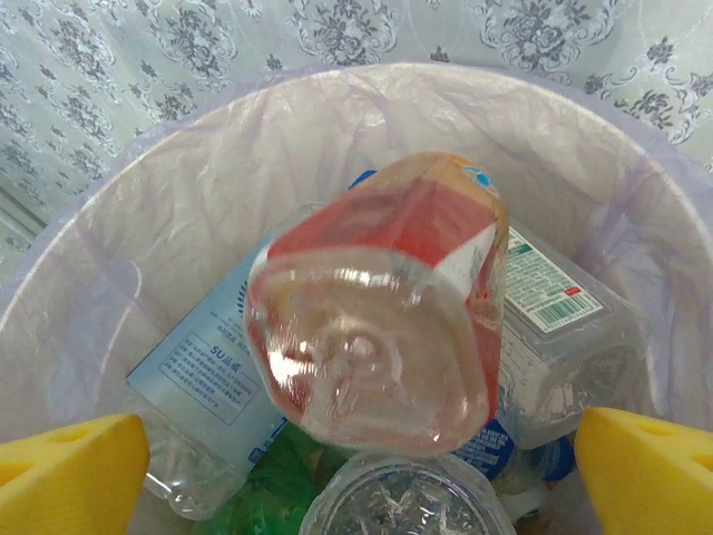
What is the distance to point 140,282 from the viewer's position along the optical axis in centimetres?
22.8

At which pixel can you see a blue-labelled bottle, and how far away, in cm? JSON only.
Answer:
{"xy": [213, 369], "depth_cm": 15.8}

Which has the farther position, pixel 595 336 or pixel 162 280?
pixel 162 280

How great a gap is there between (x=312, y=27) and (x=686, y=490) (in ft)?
0.946

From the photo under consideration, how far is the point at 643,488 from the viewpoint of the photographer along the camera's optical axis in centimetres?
7.3

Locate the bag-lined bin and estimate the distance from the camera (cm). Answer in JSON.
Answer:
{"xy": [135, 256], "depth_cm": 22.4}

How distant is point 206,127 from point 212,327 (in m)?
0.124

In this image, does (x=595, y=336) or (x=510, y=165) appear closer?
(x=595, y=336)

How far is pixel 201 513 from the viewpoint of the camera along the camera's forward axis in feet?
0.493

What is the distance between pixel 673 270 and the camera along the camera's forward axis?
145mm

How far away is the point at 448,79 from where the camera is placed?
20.5 cm

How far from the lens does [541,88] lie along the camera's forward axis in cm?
18.2

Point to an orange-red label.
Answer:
(379, 220)

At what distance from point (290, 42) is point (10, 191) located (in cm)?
52.5

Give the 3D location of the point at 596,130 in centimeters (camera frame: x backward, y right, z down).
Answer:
(-16.7, 9.3, -5.3)

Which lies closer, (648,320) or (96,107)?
(648,320)

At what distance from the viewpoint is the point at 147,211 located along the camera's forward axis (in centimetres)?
22.7

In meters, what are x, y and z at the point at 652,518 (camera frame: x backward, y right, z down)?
(-0.071, 0.049, 0.042)

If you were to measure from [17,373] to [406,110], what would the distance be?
8.15 inches

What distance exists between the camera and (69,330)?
193 millimetres
